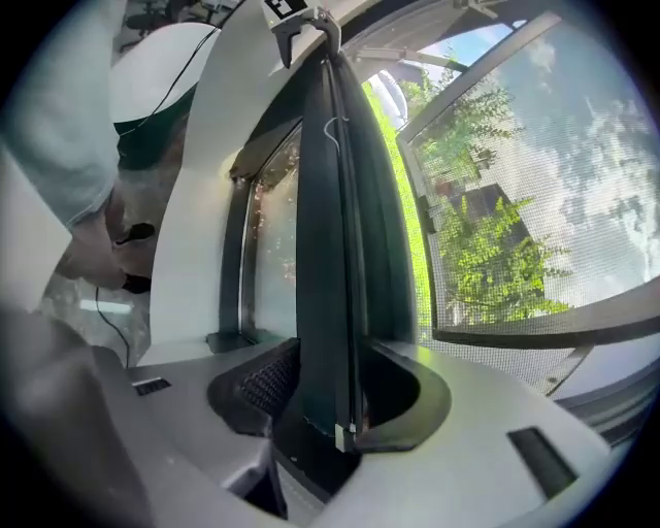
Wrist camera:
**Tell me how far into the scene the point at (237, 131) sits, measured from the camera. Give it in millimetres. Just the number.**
430

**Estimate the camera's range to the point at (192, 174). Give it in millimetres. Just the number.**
554

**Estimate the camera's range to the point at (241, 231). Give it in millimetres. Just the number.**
666

